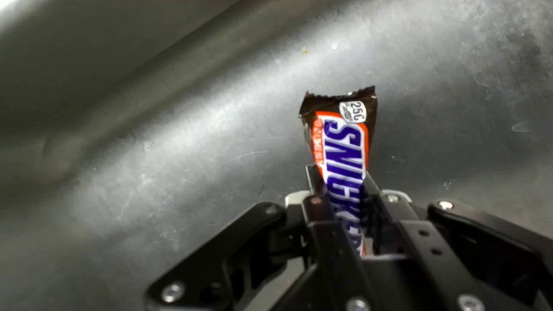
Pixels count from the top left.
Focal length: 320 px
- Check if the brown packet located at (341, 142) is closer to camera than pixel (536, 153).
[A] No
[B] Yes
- B
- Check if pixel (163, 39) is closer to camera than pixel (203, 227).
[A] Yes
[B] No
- A
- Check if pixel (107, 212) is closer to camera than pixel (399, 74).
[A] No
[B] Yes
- A
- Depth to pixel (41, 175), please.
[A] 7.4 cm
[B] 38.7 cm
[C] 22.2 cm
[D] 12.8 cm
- C
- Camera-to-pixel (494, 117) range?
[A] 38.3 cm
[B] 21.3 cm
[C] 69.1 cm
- B
